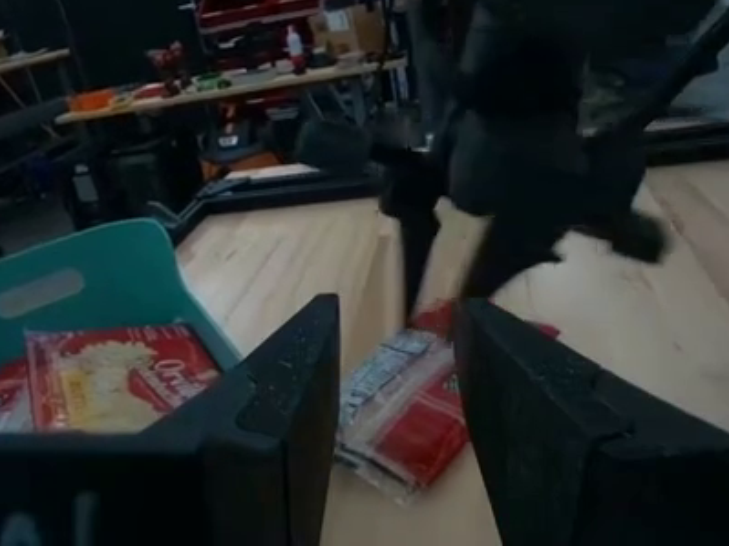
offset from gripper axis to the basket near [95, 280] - 19.7cm left, 13.0cm down
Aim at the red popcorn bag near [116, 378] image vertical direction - Down
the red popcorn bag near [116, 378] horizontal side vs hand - Left
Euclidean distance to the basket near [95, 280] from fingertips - 37.4cm
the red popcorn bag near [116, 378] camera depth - 32.4cm
